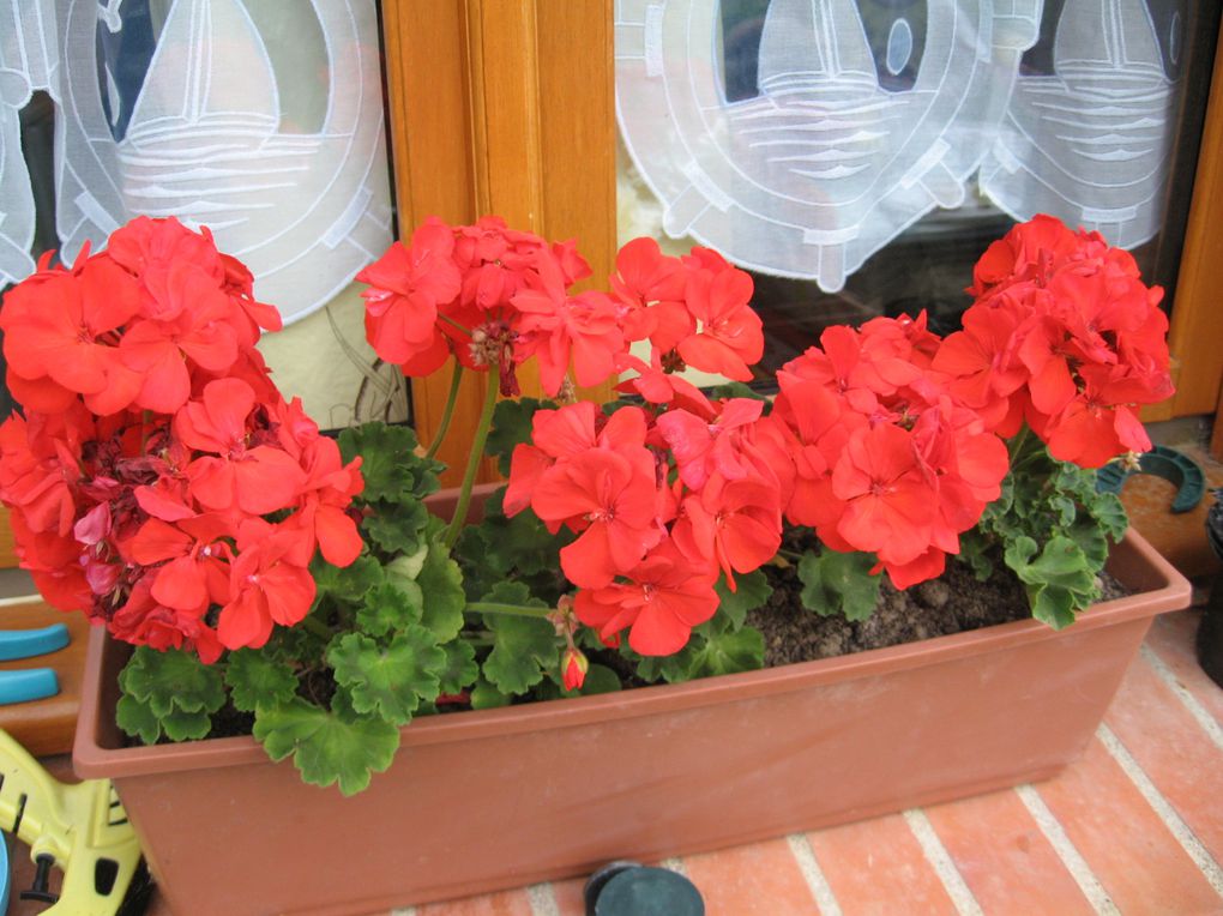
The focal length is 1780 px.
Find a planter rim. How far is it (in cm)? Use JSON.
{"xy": [637, 699], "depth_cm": 88.7}
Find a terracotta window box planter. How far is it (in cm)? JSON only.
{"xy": [621, 764], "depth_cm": 91.4}
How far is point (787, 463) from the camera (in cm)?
83.1
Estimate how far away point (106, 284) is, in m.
0.77
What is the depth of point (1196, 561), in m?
1.19
